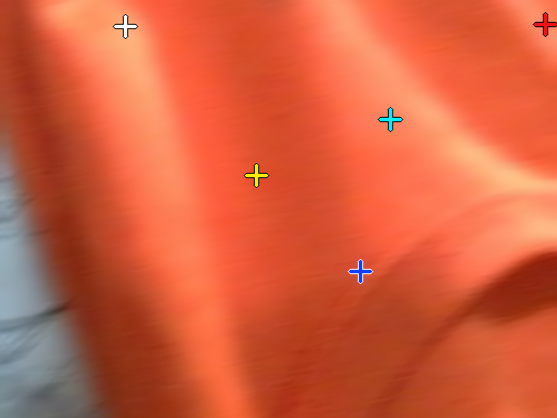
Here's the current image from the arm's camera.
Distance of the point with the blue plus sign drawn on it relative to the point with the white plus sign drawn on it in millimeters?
Approx. 59 millimetres
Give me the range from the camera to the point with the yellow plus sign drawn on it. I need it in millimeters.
Approx. 144 millimetres
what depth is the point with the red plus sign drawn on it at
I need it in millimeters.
Approx. 185 millimetres
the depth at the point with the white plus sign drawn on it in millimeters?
Approx. 142 millimetres
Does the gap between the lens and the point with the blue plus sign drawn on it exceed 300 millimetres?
No
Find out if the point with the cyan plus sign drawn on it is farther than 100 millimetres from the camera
Yes
